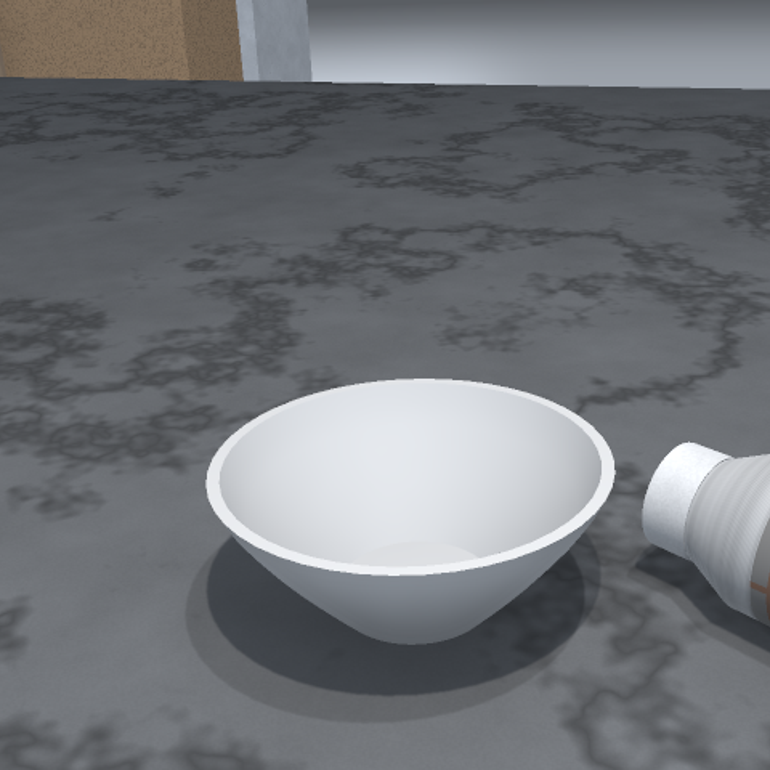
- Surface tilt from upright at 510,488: 37 degrees
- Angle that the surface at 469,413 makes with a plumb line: 31 degrees
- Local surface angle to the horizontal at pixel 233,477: 64 degrees
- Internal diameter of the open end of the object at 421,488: 9.7 cm
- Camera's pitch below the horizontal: 24 degrees
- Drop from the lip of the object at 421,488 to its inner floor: 3.8 cm
